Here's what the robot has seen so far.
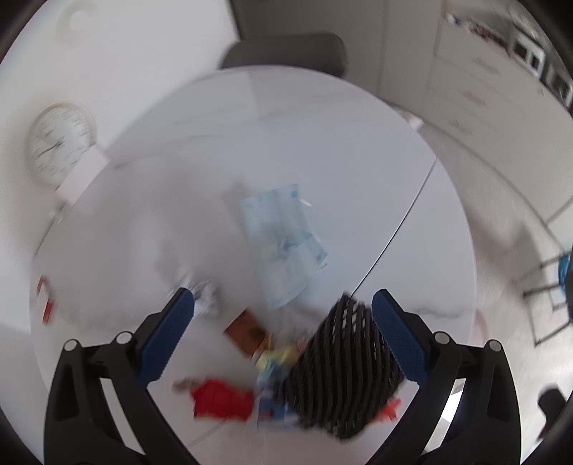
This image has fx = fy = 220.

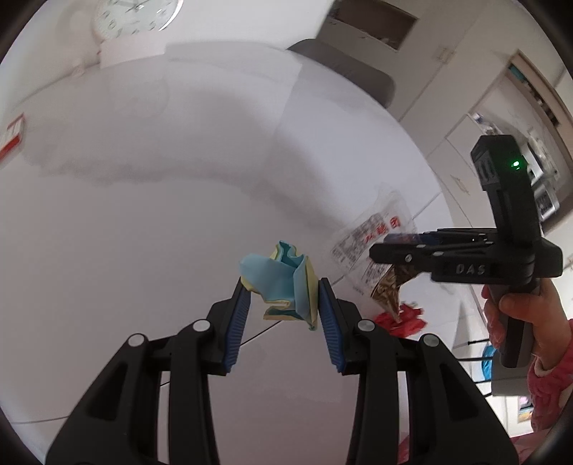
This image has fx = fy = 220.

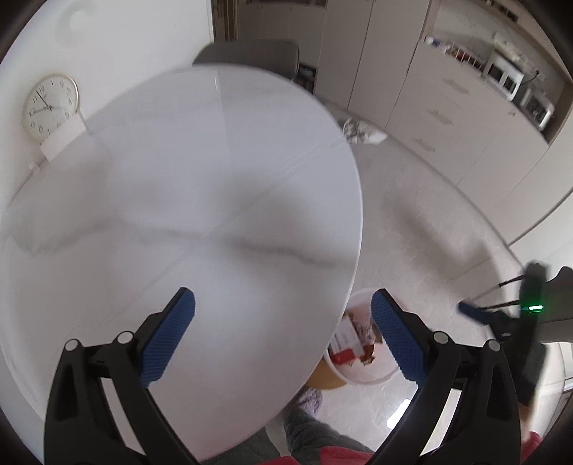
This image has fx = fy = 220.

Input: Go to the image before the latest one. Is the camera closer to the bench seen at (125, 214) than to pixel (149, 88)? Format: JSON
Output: {"result": true}
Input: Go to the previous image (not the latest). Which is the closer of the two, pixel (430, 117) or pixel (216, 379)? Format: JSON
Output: {"result": "pixel (216, 379)"}
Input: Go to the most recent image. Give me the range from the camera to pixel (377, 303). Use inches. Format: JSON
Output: {"result_in": 3.9}
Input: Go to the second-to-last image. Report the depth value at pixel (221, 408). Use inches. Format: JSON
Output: {"result_in": 6.4}
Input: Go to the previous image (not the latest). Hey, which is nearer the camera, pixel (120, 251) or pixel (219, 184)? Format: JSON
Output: {"result": "pixel (120, 251)"}
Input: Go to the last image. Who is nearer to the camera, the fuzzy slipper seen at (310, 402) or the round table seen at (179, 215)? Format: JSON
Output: {"result": "round table"}
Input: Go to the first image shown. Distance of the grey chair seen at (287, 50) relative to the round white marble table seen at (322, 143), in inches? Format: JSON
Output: {"result_in": 19.9}
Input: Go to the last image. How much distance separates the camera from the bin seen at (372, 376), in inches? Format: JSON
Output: {"result_in": 18.1}
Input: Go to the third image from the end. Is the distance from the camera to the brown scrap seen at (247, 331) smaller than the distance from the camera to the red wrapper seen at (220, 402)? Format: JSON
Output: {"result": false}
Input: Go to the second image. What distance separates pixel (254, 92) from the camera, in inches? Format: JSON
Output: {"result_in": 17.0}
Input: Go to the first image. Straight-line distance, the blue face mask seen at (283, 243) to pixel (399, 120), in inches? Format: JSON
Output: {"result_in": 14.1}
